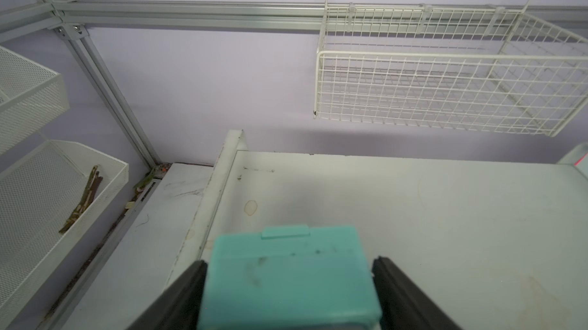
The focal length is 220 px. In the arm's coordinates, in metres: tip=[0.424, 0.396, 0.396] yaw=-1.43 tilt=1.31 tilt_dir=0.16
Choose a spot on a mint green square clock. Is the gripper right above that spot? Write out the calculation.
Mint green square clock: at (290, 290)
Where the gripper would land: (290, 271)
Error right in the picture ≈ 0.001 m
Error up in the picture ≈ -0.014 m
Picture right, in the arm's axes = (cos(yaw), sin(yaw)) = (cos(-1.43), sin(-1.43)) = (0.140, -0.990)
Picture up, in the arm's axes = (-sin(yaw), cos(yaw)) = (0.990, 0.140)
Move = error right × picture right + error up × picture up = 0.001 × (0.140, -0.990) + (-0.014) × (0.990, 0.140) = (-0.014, -0.003) m
Target = tip + move = (0.424, 0.396) + (-0.014, -0.003) = (0.410, 0.393) m
Length of the move = √((-0.014)² + (-0.003)²) = 0.014 m
Lined up (within 0.02 m)? 0.014 < 0.02, so yes
